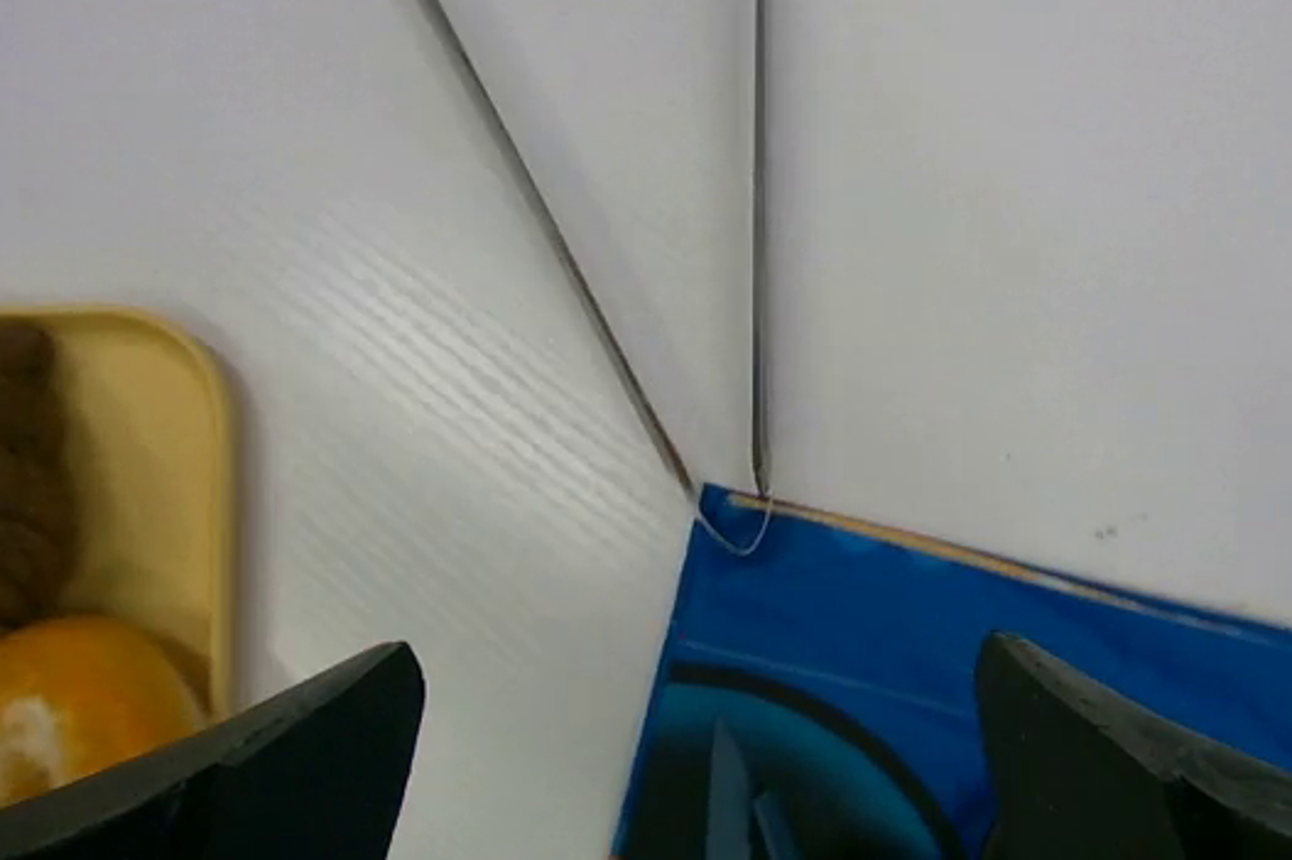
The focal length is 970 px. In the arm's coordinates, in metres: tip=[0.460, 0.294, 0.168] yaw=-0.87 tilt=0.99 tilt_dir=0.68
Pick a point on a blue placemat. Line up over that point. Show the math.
Blue placemat: pixel (1119, 655)
Going straight down, the gripper lands at: (697, 650)
Offset right in the picture ≈ 0.119 m
Offset up in the picture ≈ -0.003 m
Picture right, in the arm's axes = (cos(yaw), sin(yaw)) = (cos(-0.87), sin(-0.87)) = (0.645, -0.764)
Picture up, in the arm's axes = (-sin(yaw), cos(yaw)) = (0.764, 0.645)
Move = offset right × picture right + offset up × picture up = 0.119 × (0.645, -0.764) + (-0.003) × (0.764, 0.645) = (0.074, -0.093) m
Target = tip + move = (0.460, 0.294) + (0.074, -0.093) = (0.534, 0.201) m
Distance to move = √(0.074² + (-0.093)²) = 0.119 m
Already lined up (within 0.02 m)? 0.119 ≥ 0.02, so no
